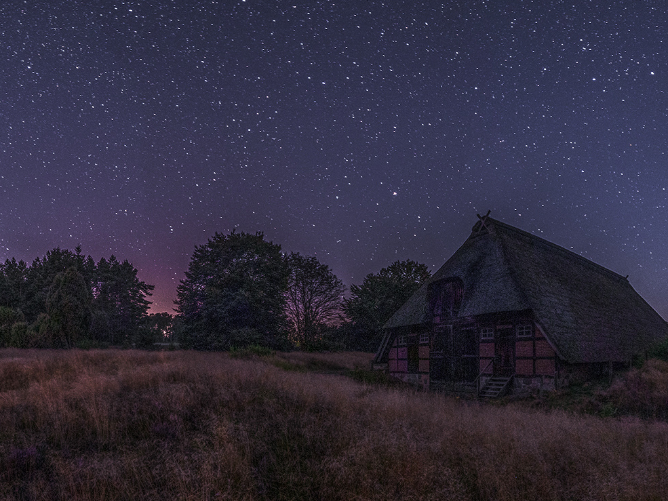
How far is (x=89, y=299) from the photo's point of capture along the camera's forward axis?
3609 centimetres

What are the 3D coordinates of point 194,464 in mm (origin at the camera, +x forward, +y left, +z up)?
(5508, 1699, -2539)

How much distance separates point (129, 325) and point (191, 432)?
5466cm

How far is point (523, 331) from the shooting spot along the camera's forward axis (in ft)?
69.4

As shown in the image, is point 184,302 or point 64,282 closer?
point 64,282

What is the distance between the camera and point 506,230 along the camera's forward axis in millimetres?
26366

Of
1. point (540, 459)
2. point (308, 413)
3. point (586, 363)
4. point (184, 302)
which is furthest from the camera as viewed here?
point (184, 302)

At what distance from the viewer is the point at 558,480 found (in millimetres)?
6660

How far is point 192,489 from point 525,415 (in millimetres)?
8814

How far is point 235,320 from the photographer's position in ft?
127

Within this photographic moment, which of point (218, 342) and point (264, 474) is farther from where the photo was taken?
point (218, 342)

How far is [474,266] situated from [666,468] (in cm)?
1715

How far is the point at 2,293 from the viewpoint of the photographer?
1796 inches

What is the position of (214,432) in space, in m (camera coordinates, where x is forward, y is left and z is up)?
(6.69, 1.77, -2.61)

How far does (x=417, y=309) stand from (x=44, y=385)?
18439 mm

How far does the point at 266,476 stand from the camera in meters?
5.79

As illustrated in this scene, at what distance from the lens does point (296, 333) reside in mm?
53530

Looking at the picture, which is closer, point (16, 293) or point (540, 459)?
point (540, 459)

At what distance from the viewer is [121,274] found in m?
59.5

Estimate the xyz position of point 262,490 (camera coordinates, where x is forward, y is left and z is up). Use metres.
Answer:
(5.37, 0.87, -2.71)

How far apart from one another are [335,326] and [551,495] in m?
47.2

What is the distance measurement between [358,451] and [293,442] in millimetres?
1105

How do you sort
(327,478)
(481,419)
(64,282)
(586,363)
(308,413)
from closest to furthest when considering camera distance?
(327,478) → (308,413) → (481,419) → (586,363) → (64,282)
